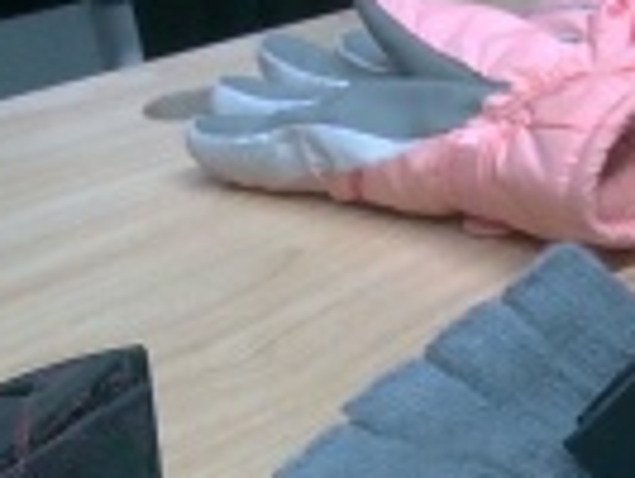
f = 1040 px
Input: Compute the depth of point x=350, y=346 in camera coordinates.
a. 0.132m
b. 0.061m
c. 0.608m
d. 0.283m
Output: d. 0.283m
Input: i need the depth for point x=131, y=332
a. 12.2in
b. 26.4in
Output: a. 12.2in
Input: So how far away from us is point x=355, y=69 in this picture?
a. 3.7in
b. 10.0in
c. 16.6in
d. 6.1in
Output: c. 16.6in
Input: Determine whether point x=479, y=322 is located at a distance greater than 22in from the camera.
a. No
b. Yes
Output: a. No
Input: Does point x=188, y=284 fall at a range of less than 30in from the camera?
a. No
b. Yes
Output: b. Yes
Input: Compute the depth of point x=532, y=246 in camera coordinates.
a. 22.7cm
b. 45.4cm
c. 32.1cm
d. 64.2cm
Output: c. 32.1cm
